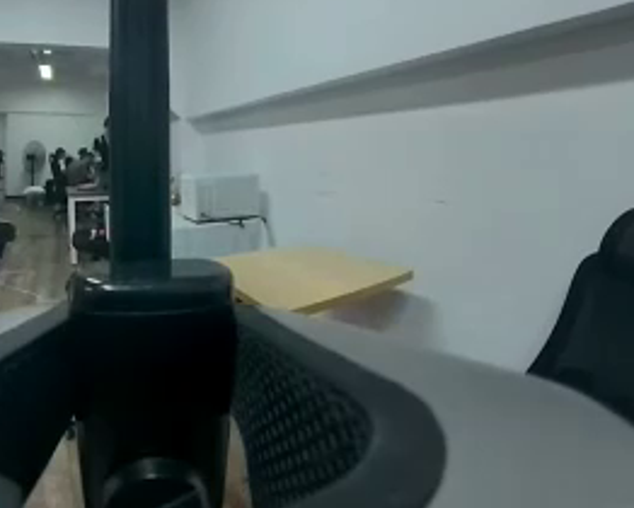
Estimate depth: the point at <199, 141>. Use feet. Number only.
10.1
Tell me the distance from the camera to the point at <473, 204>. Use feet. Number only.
4.6
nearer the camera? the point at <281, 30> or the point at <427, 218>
point at <427, 218>
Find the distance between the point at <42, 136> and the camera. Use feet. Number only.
11.7
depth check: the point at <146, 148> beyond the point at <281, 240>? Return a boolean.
False
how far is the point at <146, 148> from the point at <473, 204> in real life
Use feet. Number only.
4.7
